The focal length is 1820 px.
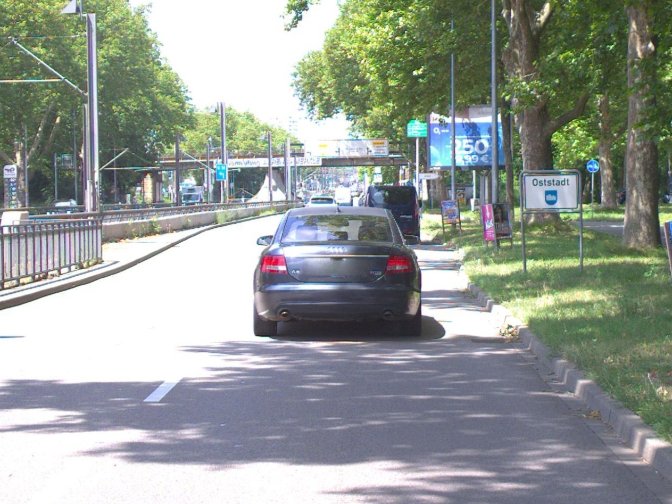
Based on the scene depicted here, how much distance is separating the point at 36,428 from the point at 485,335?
8.70 m

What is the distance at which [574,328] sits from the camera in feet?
56.5

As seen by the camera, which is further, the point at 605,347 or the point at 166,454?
the point at 605,347

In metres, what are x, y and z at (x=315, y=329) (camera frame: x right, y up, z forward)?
(-0.22, -0.83, 19.85)

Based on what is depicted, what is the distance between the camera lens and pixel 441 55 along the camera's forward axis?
70.8 meters

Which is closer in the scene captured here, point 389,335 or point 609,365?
point 609,365

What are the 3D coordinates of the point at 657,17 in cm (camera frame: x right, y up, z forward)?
(671, 486, 3777)

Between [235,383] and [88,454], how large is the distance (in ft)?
12.9

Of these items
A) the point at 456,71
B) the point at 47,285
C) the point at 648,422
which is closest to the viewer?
the point at 648,422

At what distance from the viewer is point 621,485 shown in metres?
9.44

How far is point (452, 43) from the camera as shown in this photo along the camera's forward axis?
234 feet

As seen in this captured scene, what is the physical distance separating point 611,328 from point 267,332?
415cm

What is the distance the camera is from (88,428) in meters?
11.6

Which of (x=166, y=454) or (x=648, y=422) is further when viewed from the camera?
(x=648, y=422)

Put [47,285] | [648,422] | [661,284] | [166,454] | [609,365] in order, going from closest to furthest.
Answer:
[166,454], [648,422], [609,365], [661,284], [47,285]

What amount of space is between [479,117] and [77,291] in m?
53.9

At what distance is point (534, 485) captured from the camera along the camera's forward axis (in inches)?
371

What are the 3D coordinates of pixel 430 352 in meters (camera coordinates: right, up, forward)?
(0.90, -0.94, 17.36)

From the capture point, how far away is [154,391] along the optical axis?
13765 mm

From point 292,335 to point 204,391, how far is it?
5.41 meters

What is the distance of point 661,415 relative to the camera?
11345mm

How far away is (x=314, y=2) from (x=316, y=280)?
114 ft

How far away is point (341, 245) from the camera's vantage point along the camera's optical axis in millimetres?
18755
